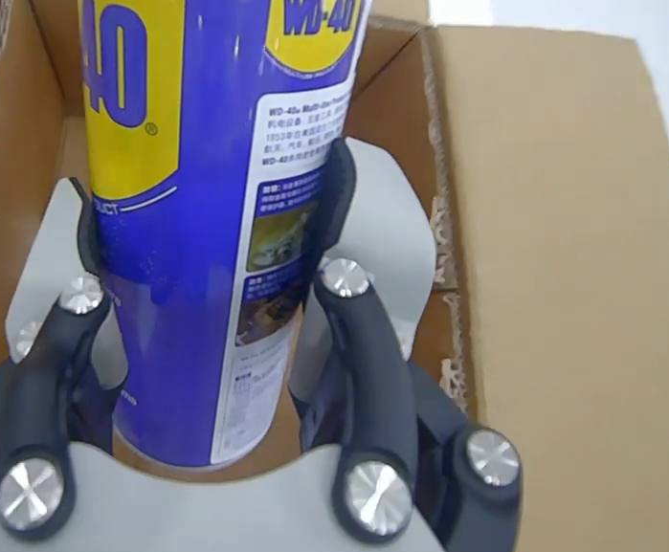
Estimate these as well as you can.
Which of these is closer to the viewer: pixel (315, 462) or pixel (11, 54)?
A) pixel (315, 462)
B) pixel (11, 54)
A
In three-dimensional space, how far apart are pixel (99, 342) and pixel (11, 54)?
A) 5.1 cm
B) 9.8 cm
C) 37.2 cm
D) 19.1 cm
D
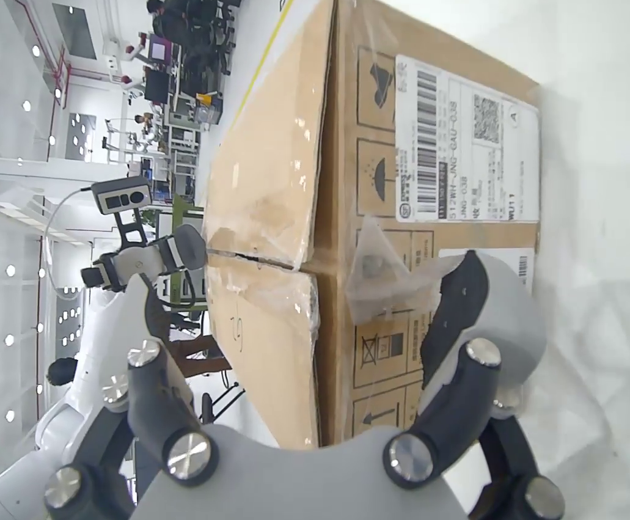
Which of these is closer to the viewer: pixel (38, 333) or pixel (261, 227)?
A) pixel (38, 333)
B) pixel (261, 227)
B
In three-dimensional space, how far apart are pixel (38, 333) and pixel (261, 227)?
A) 1138.6 cm
B) 492.4 cm
C) 748.8 cm
C
